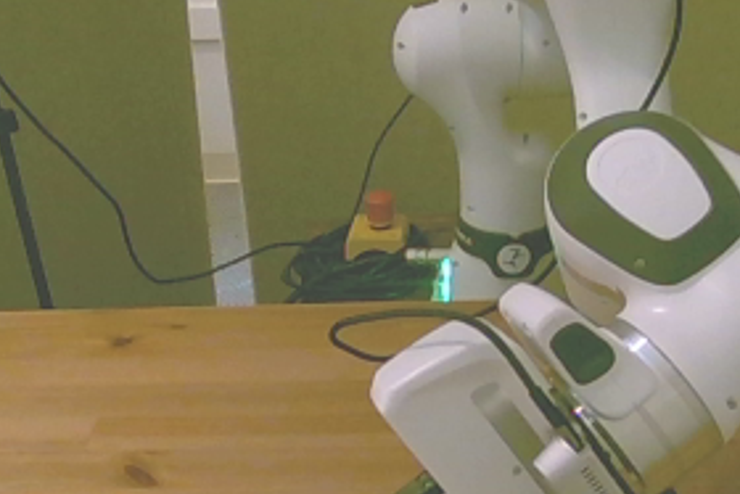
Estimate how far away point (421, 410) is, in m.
0.505
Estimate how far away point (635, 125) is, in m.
0.535
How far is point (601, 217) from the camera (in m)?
0.523
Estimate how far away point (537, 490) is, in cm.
52.8
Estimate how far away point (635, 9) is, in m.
0.652
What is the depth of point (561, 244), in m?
0.552
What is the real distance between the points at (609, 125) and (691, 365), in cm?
13.6
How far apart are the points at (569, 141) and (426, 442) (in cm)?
18.2
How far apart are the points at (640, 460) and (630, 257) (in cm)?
10.1
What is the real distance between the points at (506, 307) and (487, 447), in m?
0.070
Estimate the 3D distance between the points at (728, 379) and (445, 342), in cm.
13.8
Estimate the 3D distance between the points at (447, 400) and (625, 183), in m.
0.143
